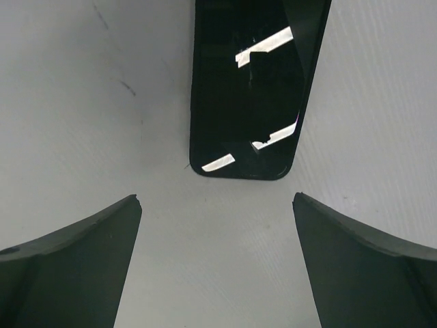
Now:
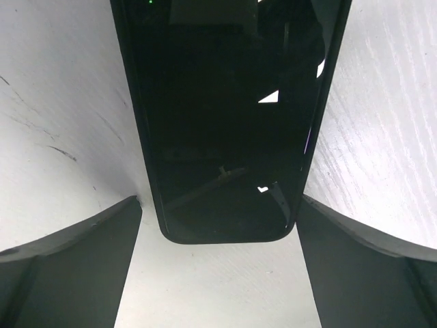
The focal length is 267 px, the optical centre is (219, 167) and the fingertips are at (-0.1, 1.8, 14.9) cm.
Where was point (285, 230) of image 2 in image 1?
[284, 169]
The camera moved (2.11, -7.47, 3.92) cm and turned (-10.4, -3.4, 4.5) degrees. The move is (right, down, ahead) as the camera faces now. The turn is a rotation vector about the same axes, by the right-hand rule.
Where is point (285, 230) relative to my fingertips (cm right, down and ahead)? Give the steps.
Same point in image 1: (284, 169)
Lens distortion: small
With the camera's turn undone = (284, 169) rotated by (10.4, 3.4, -4.5) degrees = (300, 114)
Disparity in y = 114 - 230 = -116 px
Pixels from centre = 114 - 167 = -53 px
Depth = (focal length · move down - pixels from centre · move ahead) / disparity = (267 · (-7.47) - (-53) · 3.92) / (-116) = (-1994.49 - (-207.76)) / (-116) = -1786.73 / (-116) = 15.4 cm
Right of the camera = (x - centre x) · depth / focal length = (285 - 219) · 15.4 / 267 = 3.8 cm
Down from the camera = (y - centre y) · depth / focal length = (230 - 167) · 15.4 / 267 = 3.6 cm
From the fingertips = (right, down, depth) - fingertips = (3.8, 3.6, 15.4) - (-0.1, 1.8, 14.9) = (3.9, 1.8, 0.5) cm
If I closed now, would that point be between the fingertips? maybe
